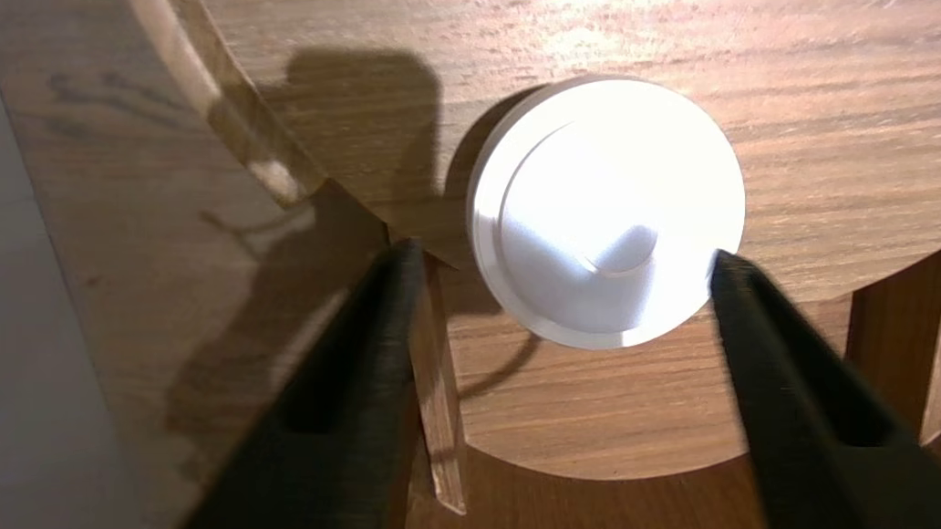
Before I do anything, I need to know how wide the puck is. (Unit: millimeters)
Around 75mm across.

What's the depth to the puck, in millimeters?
152mm or so.

